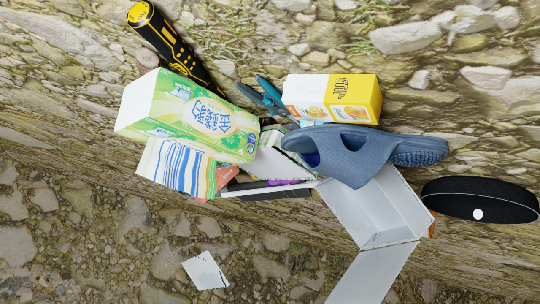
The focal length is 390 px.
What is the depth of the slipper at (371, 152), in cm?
57.4
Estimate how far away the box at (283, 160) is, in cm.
69.5
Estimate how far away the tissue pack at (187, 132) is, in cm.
57.1
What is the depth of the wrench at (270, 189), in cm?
91.6
